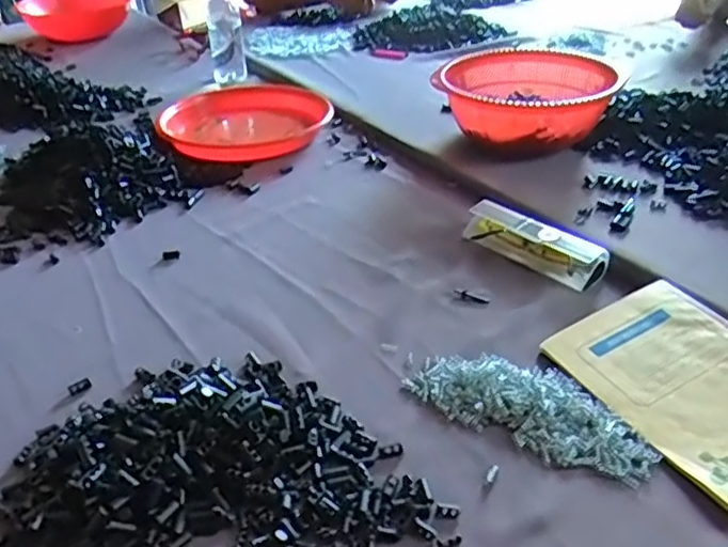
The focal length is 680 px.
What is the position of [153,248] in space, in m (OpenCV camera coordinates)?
(-0.243, -0.029, 0.788)

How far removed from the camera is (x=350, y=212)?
84.4cm

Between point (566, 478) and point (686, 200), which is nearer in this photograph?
point (566, 478)

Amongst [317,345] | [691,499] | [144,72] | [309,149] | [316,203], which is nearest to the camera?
[691,499]

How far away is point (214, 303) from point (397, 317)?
184mm

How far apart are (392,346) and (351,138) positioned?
0.507 m

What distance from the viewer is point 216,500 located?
1.543 ft

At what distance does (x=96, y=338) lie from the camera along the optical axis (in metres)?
0.653

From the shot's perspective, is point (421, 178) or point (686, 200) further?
point (421, 178)

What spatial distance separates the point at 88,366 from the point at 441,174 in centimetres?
50.0

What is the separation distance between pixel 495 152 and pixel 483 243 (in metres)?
0.190

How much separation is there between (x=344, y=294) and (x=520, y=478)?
27.6cm

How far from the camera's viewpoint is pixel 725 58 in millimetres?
1221

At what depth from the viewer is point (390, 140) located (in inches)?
39.74

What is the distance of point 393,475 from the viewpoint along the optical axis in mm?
487

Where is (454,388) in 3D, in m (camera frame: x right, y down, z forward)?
(0.074, 0.094, 0.556)

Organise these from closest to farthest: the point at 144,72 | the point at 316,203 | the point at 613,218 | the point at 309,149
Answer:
1. the point at 613,218
2. the point at 316,203
3. the point at 309,149
4. the point at 144,72

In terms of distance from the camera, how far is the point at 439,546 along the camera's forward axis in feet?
1.451

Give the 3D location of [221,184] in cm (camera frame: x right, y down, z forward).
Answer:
(-19.3, -12.1, 92.4)

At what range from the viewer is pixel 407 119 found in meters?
1.060

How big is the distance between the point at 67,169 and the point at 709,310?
2.445ft

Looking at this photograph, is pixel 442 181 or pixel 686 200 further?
pixel 442 181

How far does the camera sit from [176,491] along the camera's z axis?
0.471m
